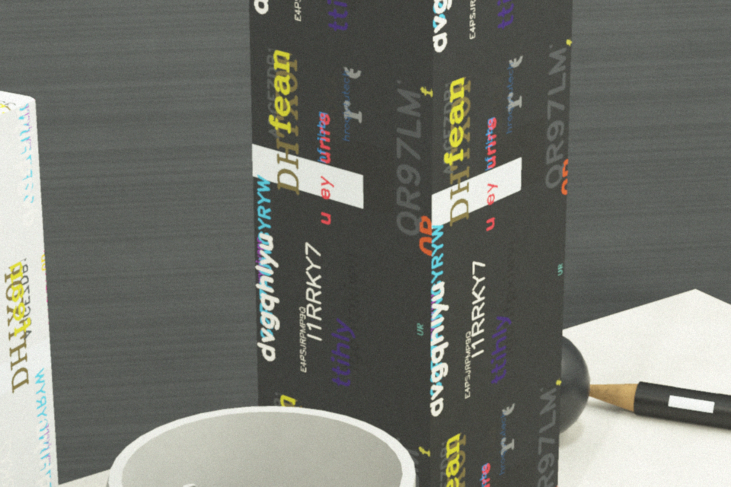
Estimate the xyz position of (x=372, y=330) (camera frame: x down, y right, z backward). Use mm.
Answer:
(26, 2, -679)

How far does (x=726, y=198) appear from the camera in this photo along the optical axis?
3.607 ft

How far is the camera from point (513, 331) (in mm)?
697

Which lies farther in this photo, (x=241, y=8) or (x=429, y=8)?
(x=241, y=8)

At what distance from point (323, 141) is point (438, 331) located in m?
0.066

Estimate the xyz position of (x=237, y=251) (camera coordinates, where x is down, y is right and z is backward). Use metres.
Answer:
(0.004, -0.061, -1.078)

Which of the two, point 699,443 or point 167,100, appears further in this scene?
point 167,100

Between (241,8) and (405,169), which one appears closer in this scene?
(405,169)

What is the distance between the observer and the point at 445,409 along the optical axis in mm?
679

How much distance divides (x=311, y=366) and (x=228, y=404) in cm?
41.0

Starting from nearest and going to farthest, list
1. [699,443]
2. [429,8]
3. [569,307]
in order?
1. [429,8]
2. [699,443]
3. [569,307]

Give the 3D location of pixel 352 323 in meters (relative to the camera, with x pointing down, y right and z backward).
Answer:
(0.024, -0.004, -0.684)

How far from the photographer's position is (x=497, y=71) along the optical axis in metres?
0.658

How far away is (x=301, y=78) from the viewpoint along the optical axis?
2.194 feet

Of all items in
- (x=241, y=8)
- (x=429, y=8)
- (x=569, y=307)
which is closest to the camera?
(x=429, y=8)

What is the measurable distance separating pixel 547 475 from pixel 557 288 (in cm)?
6.5

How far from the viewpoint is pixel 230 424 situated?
0.571 meters

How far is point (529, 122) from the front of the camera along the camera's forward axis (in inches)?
26.66

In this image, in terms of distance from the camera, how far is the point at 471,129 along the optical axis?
0.655m

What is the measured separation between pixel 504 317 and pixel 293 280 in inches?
2.58

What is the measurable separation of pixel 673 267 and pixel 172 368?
0.249 meters

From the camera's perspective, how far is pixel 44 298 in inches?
20.76

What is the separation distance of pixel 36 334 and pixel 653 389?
0.337m
